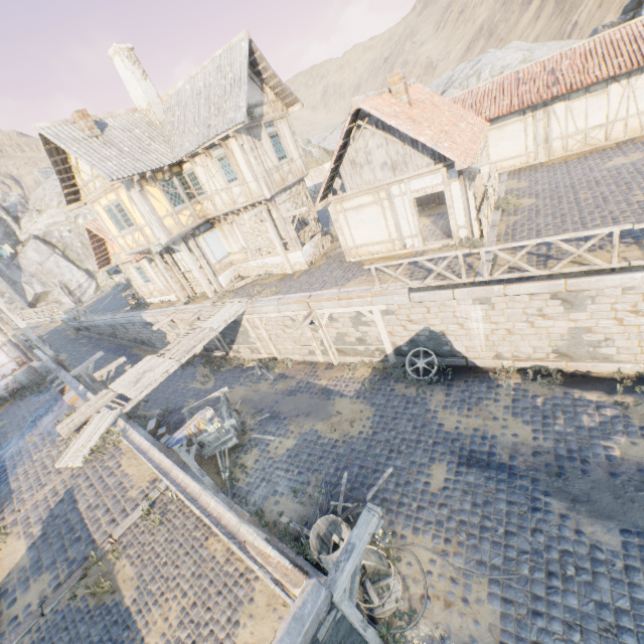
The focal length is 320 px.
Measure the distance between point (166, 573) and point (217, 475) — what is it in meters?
6.10

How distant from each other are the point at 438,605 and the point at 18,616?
834 centimetres

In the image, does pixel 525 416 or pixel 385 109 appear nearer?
pixel 525 416

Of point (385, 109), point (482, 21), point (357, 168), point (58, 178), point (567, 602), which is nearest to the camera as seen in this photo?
point (567, 602)

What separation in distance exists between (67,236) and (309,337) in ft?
167

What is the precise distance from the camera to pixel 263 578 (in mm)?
5203

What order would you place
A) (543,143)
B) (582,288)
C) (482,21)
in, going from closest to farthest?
(582,288), (543,143), (482,21)

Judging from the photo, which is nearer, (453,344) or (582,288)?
(582,288)

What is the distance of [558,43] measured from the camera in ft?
93.1

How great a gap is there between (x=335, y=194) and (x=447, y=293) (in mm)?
6733

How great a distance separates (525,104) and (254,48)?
13056mm

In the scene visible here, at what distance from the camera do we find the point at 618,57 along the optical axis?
14312 millimetres

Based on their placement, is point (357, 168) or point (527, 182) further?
point (527, 182)

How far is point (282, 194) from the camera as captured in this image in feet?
53.0

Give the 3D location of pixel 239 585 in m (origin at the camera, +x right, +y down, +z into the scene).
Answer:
(-1.35, 4.33, 5.29)

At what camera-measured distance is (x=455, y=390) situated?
36.3ft

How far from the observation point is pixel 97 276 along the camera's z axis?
1886 inches

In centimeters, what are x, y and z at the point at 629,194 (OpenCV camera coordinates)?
(1062, -440, 1112)

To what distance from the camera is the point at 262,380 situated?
15938 mm

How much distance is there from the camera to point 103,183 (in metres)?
14.9

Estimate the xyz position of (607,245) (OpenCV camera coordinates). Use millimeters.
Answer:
(8160, -2202, 9211)

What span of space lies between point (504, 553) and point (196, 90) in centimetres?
2040

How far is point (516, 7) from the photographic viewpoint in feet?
172
